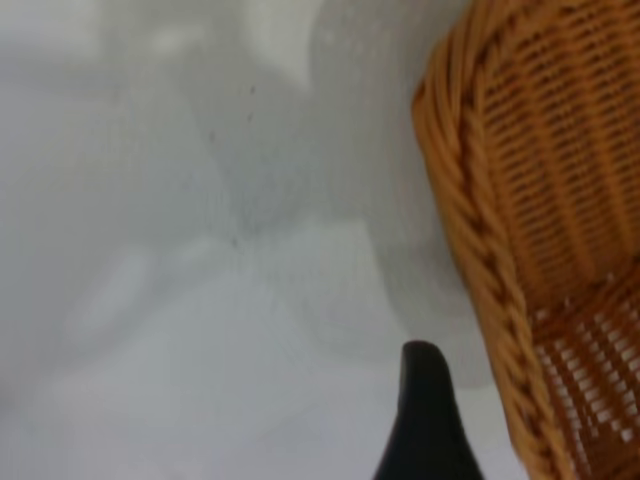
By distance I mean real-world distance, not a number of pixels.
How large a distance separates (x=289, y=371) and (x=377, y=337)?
0.130 ft

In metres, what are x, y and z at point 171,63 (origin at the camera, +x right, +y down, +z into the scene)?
(-0.052, -0.061, 0.207)

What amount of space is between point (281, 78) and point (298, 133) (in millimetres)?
20

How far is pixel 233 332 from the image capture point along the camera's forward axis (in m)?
0.241

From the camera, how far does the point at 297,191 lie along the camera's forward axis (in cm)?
23.1

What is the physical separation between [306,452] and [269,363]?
0.157ft

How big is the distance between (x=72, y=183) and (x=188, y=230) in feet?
0.136

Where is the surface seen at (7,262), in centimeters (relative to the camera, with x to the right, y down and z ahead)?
(-10.9, 0.5, 21.1)

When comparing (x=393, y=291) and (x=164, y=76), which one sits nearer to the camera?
(x=164, y=76)

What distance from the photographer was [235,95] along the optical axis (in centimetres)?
21.5

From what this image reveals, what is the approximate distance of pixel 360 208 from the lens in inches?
9.41

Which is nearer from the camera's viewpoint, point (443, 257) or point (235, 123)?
point (235, 123)

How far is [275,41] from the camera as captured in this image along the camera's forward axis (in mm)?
213

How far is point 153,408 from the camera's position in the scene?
0.242m

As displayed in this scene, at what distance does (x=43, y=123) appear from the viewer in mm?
201

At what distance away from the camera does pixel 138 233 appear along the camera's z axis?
220mm

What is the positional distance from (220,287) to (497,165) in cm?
11.4

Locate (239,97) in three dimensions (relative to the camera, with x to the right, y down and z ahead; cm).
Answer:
(-3.1, -5.2, 21.5)

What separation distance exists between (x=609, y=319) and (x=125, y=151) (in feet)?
0.653

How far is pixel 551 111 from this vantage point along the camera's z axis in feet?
0.738

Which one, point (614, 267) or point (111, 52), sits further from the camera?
point (614, 267)
